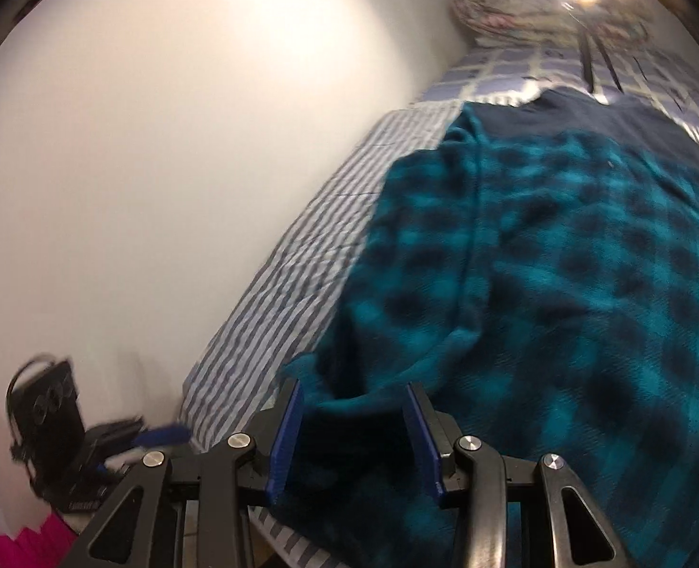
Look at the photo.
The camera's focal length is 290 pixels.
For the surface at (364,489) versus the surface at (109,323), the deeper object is the surface at (109,323).
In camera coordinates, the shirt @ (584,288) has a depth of 0.14 m.
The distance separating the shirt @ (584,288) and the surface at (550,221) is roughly 0.07 m.
